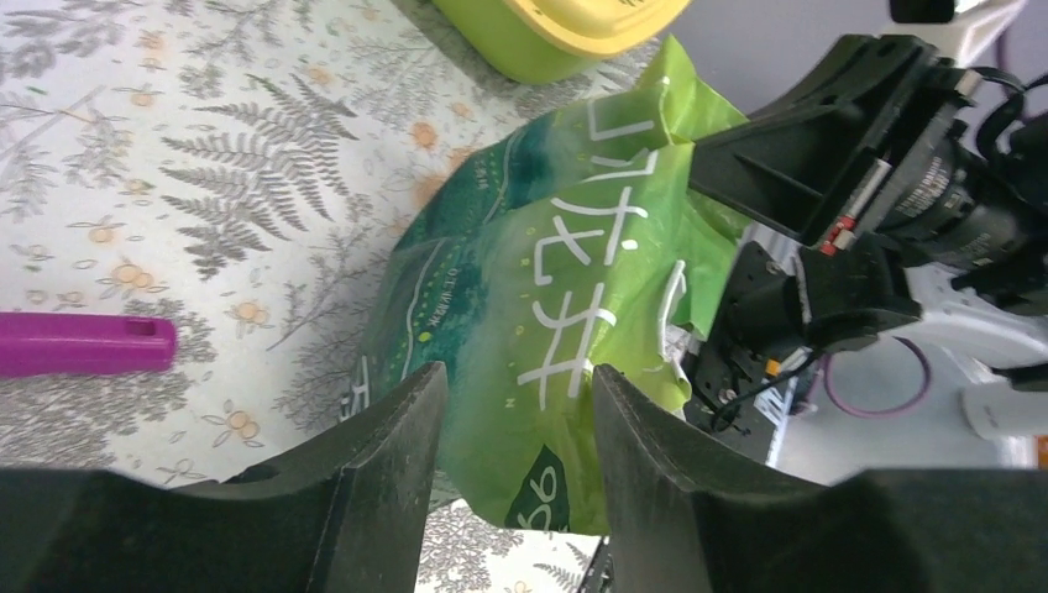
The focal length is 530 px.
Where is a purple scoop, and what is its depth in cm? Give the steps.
Position in the image: (52, 342)
Edge pixels: (88, 315), (88, 373)
Span in the image = 373 - 315 = 58 px
Actual span ≈ 2.6 cm
Depth = focal length · actual span / span in the image = 530 · 2.6 / 58 = 23.8 cm
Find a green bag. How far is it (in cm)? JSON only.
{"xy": [561, 253], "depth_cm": 18.3}
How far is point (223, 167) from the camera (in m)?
0.317
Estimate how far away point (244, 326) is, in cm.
29.6
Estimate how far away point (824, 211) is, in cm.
26.1
